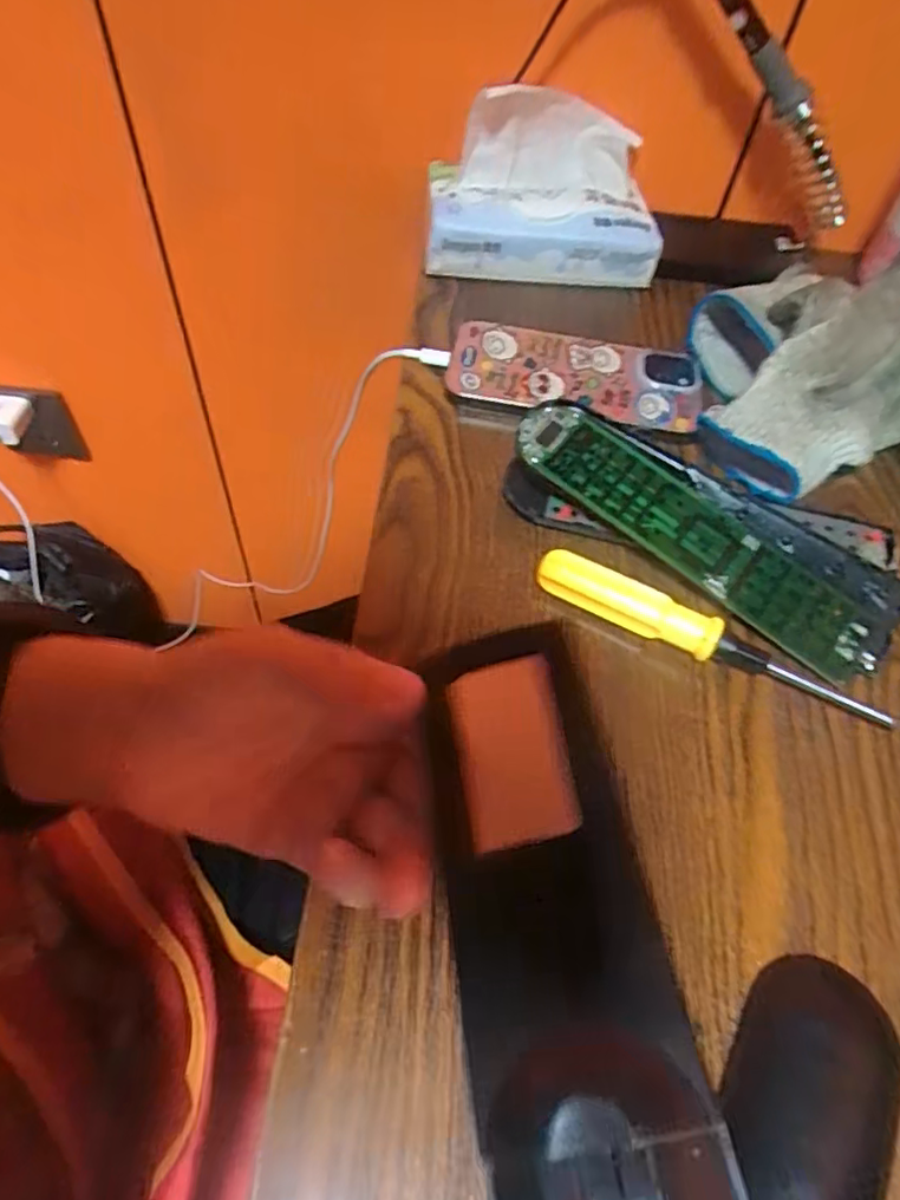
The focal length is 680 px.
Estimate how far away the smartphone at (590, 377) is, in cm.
39.0
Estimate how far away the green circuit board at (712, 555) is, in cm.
31.0
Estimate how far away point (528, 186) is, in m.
0.385
